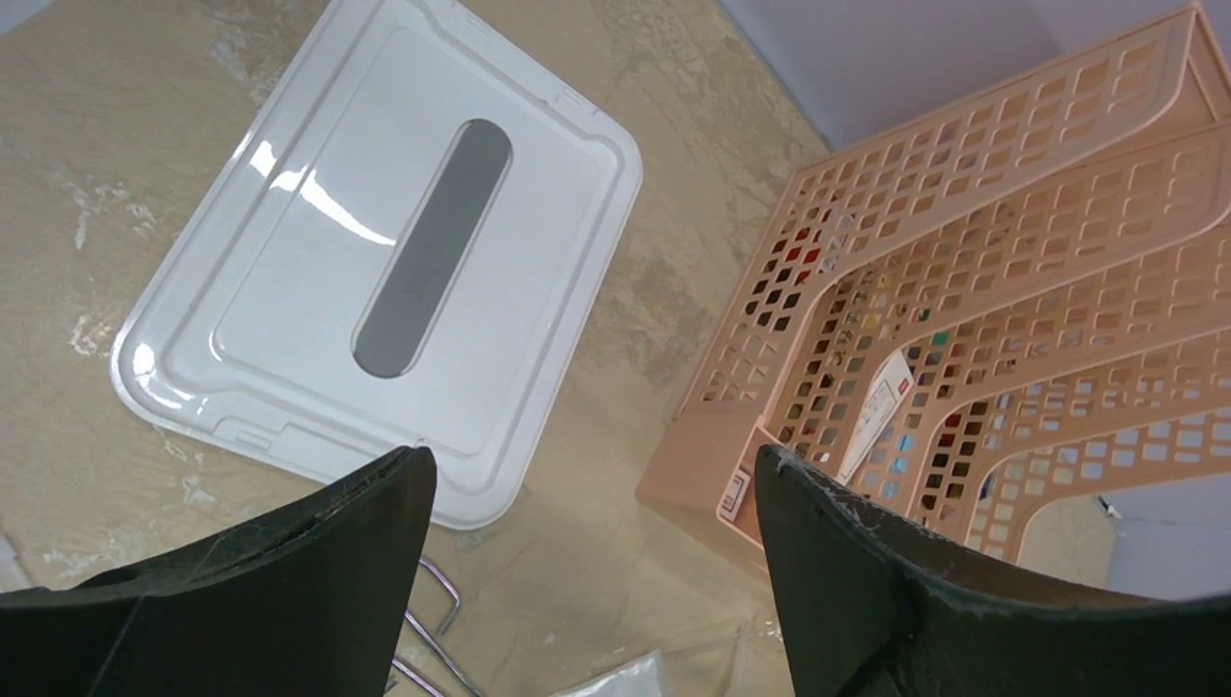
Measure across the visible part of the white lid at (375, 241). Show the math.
True size ~ 21.2 cm
Endpoints: (218, 178), (581, 324)
Size in pixels = sqrt((581 - 218)**2 + (324 - 178)**2) = 391 px
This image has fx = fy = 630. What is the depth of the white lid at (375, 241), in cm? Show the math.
Distance from the camera = focal length * true size / size in pixels = 630 * 21.2 / 391 = 34.2 cm
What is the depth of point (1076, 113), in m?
0.337
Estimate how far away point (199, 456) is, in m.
0.306
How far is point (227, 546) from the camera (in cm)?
8.4
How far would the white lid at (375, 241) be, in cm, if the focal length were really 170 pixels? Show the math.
Distance from the camera = focal length * true size / size in pixels = 170 * 21.2 / 391 = 9.2 cm
